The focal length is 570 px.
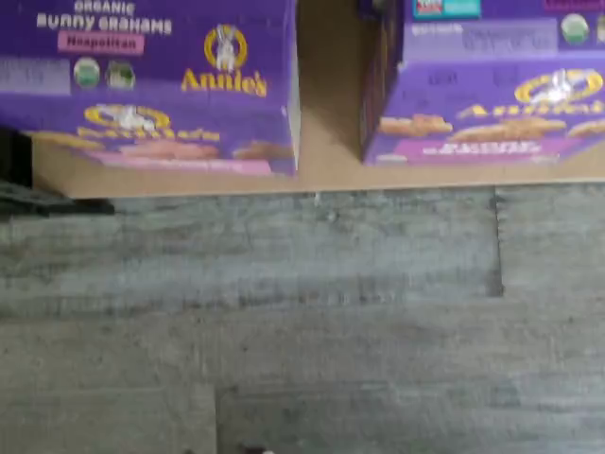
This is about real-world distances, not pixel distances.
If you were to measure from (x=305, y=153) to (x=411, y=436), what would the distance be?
0.795 ft

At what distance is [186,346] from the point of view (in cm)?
47.3

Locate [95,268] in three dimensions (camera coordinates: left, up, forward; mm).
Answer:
(181, -26, 480)

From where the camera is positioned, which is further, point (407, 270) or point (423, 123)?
point (407, 270)

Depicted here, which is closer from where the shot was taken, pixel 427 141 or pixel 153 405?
pixel 427 141

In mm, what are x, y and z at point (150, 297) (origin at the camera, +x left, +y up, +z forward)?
(134, -50, 477)

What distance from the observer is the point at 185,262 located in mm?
479

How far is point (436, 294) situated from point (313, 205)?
0.126m

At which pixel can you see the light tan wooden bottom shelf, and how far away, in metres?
(327, 142), 0.411 metres

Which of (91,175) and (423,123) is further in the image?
(91,175)

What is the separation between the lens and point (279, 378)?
469 millimetres

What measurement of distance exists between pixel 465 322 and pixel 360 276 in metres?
0.093

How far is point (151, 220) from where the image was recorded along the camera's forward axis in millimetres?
482

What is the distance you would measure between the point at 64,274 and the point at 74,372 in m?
0.081

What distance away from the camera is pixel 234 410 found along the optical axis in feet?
1.535

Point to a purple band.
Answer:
(487, 90)

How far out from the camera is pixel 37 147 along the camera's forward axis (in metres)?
0.412

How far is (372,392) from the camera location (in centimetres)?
46.6

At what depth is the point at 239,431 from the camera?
0.466 m
